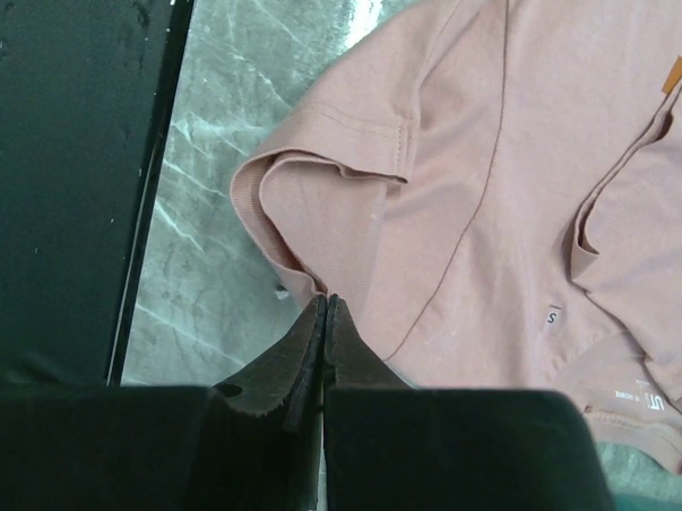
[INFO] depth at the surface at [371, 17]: 22 cm
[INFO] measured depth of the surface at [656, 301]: 30 cm
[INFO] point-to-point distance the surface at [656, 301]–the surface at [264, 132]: 29 cm
